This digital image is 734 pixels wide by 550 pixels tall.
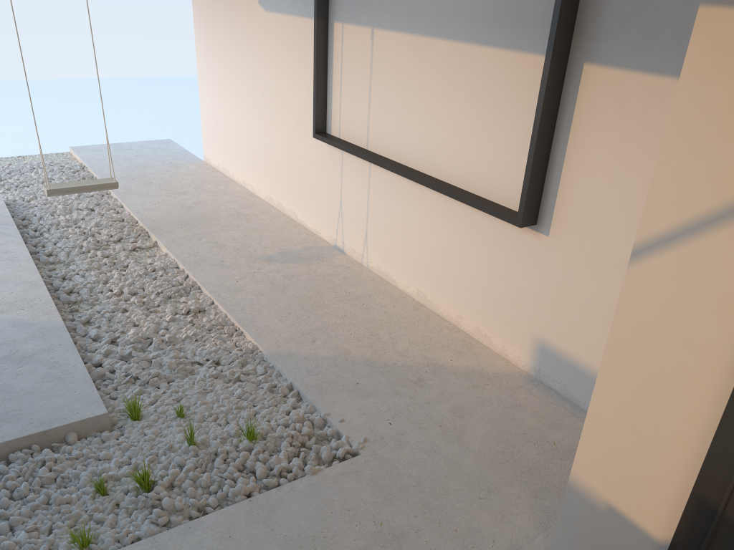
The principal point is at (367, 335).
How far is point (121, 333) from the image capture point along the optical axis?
3.48 meters

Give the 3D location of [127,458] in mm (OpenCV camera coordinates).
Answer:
(-963, 500, 2549)

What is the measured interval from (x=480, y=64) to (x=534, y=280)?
3.46 ft

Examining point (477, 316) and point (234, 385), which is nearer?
point (234, 385)

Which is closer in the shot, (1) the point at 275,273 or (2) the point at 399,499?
(2) the point at 399,499

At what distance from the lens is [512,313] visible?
323 cm

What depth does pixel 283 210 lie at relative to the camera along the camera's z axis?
5185 mm

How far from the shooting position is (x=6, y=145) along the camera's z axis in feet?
30.3

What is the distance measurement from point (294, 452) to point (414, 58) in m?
2.17

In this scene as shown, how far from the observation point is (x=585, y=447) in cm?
193

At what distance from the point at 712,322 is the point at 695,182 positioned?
33cm

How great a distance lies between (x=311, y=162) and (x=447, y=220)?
1.54 m

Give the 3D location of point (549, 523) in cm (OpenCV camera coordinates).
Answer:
(67, 70, 234)

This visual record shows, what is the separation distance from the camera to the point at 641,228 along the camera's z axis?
5.24 ft

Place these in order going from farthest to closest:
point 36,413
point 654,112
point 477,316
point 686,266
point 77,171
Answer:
point 77,171 → point 477,316 → point 36,413 → point 654,112 → point 686,266

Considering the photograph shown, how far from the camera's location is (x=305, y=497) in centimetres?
239

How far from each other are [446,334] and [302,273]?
113 cm

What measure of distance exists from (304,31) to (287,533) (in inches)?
135

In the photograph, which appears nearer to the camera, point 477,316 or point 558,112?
point 558,112

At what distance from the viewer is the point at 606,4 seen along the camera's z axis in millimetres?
2409

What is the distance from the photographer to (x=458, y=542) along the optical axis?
2.24 meters

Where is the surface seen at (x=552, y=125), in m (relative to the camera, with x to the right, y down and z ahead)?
(0.80, -0.90, 2.73)

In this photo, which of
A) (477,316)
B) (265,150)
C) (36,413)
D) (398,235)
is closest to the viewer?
(36,413)
